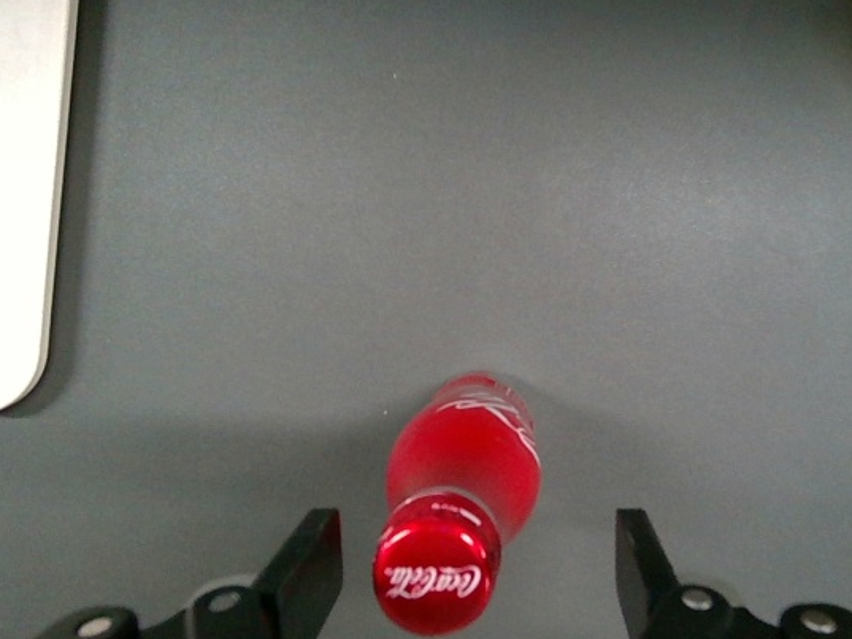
What is the direct line distance between the cap at (440, 549) and the bottle at (464, 463) in mm?

31

To grasp the cap, what opening width is needed in mm?

27

From this vantage point, how far off is the cap in mm?

136

Camera distance of the bottle in mm?

164

